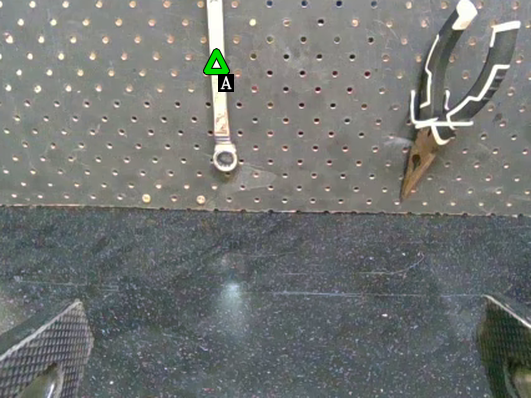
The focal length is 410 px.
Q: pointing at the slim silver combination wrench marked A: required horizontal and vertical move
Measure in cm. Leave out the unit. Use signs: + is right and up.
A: (-6.1, 1.2)
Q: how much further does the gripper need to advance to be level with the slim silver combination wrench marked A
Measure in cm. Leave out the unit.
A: 24.7
